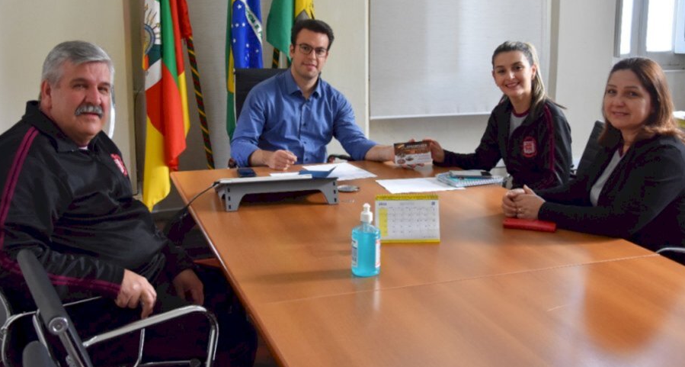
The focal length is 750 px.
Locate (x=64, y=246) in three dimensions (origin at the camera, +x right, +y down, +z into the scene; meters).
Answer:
(-0.71, 0.16, 1.90)

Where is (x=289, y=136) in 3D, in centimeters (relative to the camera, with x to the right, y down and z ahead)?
(-25, -22, 349)

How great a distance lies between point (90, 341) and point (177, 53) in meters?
2.73

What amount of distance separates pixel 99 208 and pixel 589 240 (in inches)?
52.5

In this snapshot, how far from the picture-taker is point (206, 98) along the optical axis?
15.1 feet

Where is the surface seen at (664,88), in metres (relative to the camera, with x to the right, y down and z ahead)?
(1.00, -0.30, 2.31)

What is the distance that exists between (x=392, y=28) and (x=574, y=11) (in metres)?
1.36

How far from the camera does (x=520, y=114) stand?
306cm

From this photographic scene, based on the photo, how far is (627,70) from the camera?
2.36m

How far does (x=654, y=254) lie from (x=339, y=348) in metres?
0.99

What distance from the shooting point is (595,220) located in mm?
2103

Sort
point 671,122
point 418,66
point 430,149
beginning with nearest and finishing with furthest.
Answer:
1. point 671,122
2. point 430,149
3. point 418,66

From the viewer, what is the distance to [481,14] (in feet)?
16.9

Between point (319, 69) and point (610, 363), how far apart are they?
93.0 inches

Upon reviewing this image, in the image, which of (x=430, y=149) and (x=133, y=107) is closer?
(x=430, y=149)

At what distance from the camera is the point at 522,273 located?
1.77 m

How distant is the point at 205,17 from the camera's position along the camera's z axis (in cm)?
447

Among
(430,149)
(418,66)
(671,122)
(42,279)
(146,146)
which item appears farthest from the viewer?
(418,66)

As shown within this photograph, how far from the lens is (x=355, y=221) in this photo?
2257 mm

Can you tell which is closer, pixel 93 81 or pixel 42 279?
pixel 42 279

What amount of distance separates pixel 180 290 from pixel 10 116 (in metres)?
1.88

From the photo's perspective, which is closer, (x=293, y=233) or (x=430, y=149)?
(x=293, y=233)

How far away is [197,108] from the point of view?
4.56 m
